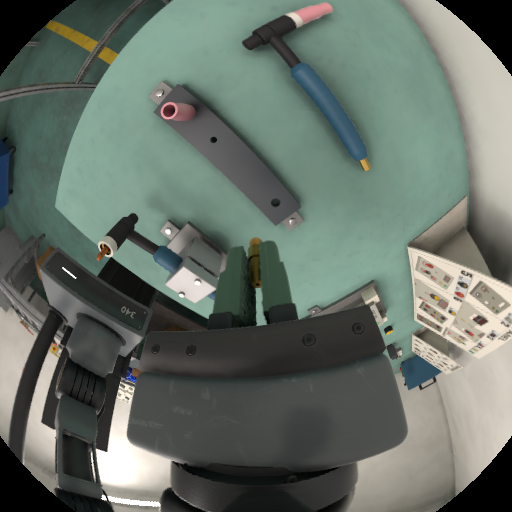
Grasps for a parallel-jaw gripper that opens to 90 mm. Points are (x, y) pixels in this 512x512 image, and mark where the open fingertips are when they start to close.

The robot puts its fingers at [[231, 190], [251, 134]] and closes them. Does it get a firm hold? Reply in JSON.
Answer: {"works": true}

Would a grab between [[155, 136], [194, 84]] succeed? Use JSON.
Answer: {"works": false, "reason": "off_balance"}

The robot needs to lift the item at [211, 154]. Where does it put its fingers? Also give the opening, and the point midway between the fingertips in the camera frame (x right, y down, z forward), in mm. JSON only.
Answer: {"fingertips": [[218, 180], [259, 142]], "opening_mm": 63, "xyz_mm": [-20, -103, 188]}

